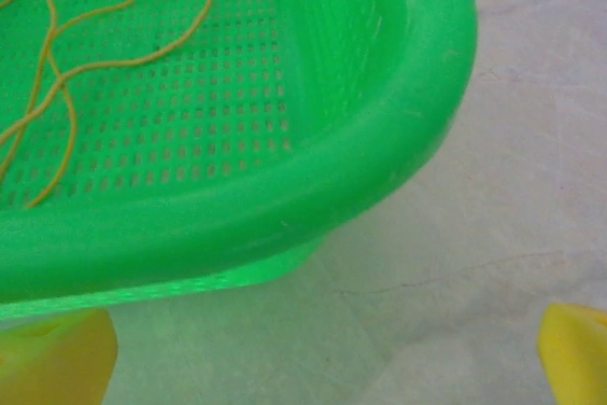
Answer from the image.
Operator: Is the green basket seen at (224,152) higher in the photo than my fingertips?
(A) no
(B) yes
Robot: (B)
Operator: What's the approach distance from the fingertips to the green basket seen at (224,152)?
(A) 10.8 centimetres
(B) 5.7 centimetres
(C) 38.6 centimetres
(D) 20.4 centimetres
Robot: (A)
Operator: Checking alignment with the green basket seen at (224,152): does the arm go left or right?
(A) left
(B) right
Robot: (A)
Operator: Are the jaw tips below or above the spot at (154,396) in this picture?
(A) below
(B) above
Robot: (B)
